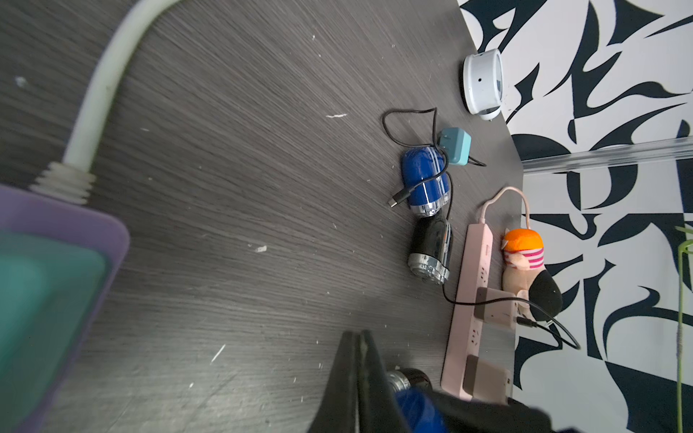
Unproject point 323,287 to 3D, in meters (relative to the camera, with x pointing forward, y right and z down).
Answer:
(0.187, -0.022, 0.057)

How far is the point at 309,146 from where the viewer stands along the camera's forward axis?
0.182 metres

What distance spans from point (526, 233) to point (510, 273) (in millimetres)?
86

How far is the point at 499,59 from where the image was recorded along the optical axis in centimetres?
38.9

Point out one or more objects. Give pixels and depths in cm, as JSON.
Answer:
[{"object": "teal adapter", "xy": [455, 147], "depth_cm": 32.2}]

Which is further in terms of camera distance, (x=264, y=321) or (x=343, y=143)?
(x=343, y=143)

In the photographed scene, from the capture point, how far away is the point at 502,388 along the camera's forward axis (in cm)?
27.7

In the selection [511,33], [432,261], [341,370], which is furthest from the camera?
[511,33]

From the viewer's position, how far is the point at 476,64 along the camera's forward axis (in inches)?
15.02

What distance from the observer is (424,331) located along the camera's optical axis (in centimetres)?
29.3

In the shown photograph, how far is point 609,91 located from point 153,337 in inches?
31.69

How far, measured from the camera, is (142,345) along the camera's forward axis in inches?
4.37

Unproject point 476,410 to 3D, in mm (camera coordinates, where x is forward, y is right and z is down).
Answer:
(146, 75, 114)

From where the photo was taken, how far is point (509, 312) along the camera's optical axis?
12.12 inches

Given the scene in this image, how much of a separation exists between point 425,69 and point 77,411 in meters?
0.391

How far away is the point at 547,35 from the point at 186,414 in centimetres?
67.6

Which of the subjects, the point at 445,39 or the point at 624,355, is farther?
the point at 624,355

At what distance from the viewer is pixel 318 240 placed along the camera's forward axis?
0.184m
